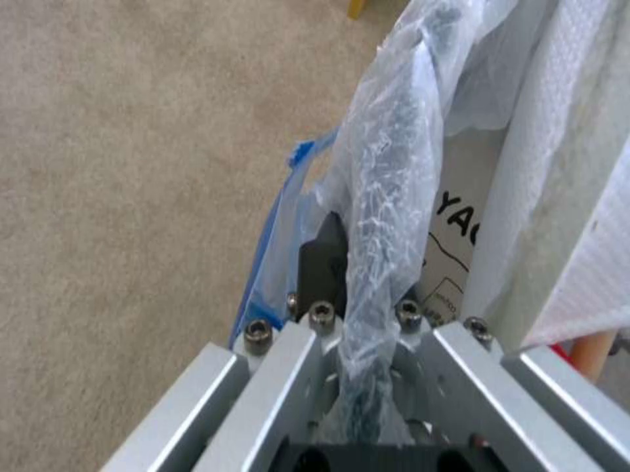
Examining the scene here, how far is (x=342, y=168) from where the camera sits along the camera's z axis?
136 mm

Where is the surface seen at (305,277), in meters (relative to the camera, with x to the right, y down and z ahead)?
(-0.004, 0.011, 0.122)

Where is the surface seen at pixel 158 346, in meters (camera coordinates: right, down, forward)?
(-0.177, 0.092, 0.360)

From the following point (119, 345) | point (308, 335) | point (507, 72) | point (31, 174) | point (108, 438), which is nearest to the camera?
point (308, 335)

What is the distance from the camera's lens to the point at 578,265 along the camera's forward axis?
0.399ft

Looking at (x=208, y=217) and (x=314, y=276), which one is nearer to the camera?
(x=314, y=276)

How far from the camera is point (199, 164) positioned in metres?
0.478

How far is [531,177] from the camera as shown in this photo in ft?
0.440

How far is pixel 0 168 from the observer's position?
1.340ft

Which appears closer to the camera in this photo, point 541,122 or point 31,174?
point 541,122

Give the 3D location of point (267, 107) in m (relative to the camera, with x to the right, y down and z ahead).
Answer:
(-0.084, -0.170, 0.557)

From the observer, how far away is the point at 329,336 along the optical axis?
3.91 inches

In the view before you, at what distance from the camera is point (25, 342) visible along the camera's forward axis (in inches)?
13.13

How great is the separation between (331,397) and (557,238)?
0.334 ft

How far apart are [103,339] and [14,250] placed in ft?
0.460

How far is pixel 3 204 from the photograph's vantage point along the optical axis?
389 millimetres

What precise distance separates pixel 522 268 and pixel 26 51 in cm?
70.1

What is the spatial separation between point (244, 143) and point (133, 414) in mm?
319

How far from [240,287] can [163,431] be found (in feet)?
1.150

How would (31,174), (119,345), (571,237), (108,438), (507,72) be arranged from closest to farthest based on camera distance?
(571,237) → (507,72) → (108,438) → (119,345) → (31,174)

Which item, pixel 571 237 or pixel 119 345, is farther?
pixel 119 345

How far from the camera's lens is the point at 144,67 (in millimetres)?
540

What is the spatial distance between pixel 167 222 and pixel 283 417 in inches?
16.02
